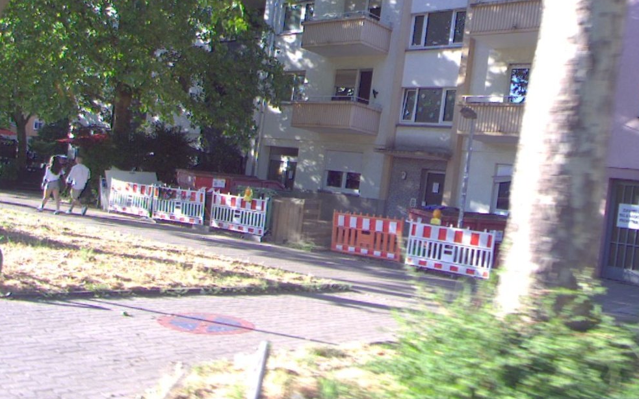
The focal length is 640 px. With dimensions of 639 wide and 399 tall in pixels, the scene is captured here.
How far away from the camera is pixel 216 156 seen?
29192mm

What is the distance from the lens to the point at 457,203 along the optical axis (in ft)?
64.3

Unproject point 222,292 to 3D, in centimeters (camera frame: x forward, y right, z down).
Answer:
(877, -127, 120)

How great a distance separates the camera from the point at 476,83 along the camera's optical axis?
63.6 ft

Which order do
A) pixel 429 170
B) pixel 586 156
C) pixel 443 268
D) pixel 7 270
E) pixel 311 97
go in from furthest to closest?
1. pixel 311 97
2. pixel 429 170
3. pixel 443 268
4. pixel 7 270
5. pixel 586 156

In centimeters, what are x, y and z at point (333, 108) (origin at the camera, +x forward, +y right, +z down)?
(2183, 50, -297)

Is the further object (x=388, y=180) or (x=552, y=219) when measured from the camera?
(x=388, y=180)

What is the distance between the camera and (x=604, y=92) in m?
3.46

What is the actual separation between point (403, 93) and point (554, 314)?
18384mm

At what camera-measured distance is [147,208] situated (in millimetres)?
22647

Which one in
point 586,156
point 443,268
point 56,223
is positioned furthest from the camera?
point 56,223

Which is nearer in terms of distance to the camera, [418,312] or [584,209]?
[584,209]

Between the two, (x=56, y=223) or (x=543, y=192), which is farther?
(x=56, y=223)

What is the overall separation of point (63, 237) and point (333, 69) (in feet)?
45.6

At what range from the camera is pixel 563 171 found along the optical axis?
3519 mm

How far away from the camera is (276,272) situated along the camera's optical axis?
10739mm

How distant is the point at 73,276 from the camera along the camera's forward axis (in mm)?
8132

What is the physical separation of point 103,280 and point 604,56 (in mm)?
6637

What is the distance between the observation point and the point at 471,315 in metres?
9.27

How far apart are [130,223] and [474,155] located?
1031 cm

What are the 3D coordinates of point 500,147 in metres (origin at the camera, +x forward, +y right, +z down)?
(18.61, 5.38, -1.48)

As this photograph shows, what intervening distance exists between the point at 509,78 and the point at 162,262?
1254cm

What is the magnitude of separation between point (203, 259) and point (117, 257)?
1.67 metres
